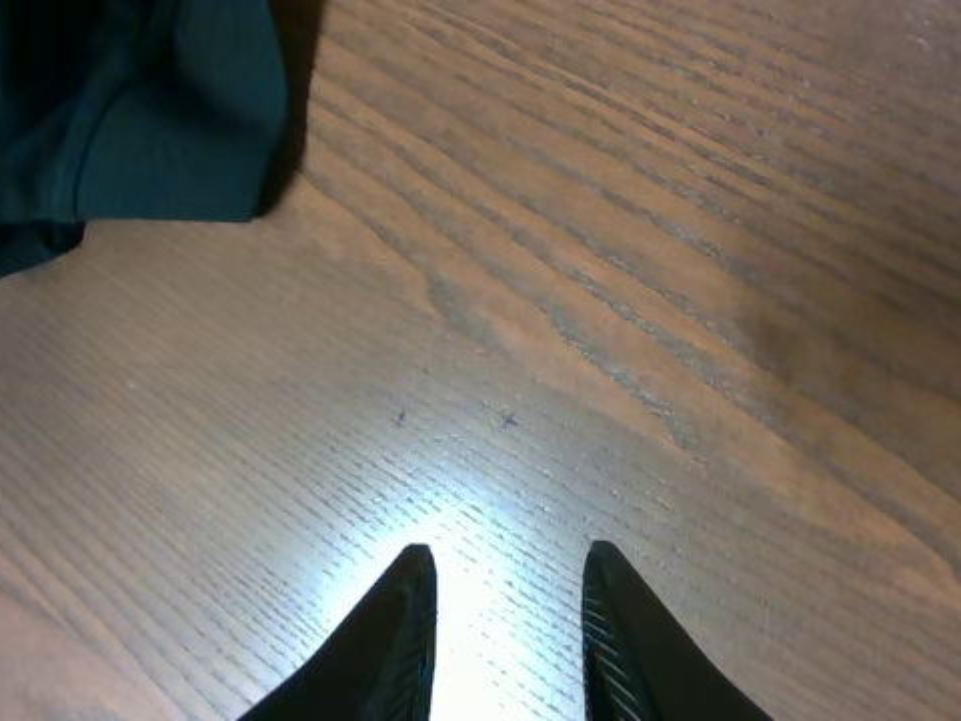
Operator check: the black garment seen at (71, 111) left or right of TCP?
left

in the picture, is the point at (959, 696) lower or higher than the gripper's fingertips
lower

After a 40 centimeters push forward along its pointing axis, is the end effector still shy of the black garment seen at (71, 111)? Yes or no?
no

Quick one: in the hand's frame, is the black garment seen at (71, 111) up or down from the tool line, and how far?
up by 5.4 centimeters

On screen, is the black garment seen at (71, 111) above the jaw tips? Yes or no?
yes

